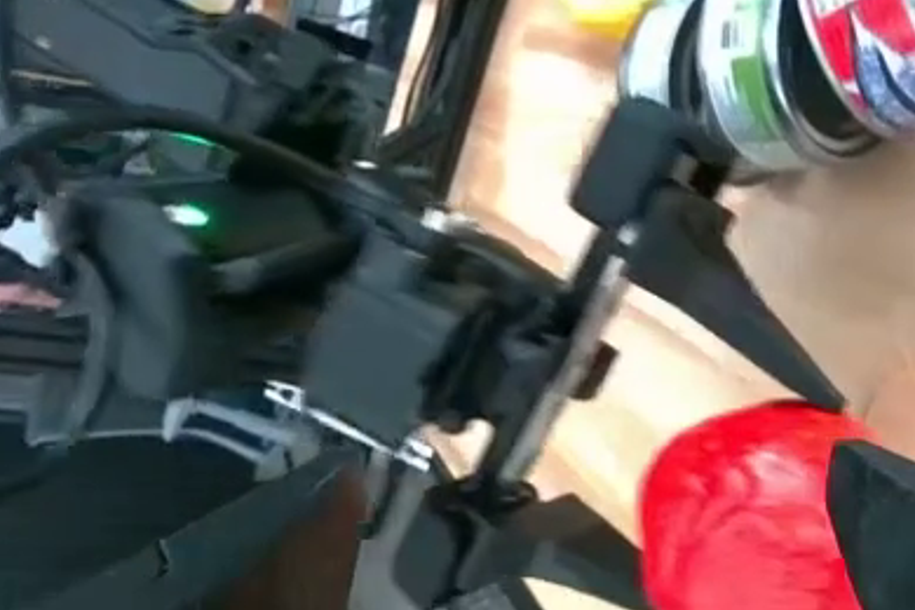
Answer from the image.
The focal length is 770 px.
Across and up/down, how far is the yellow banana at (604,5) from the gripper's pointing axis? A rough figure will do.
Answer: Shift 1 inch right and 4 inches up.
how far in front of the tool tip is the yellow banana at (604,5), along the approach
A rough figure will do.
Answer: 15 inches along the approach axis.
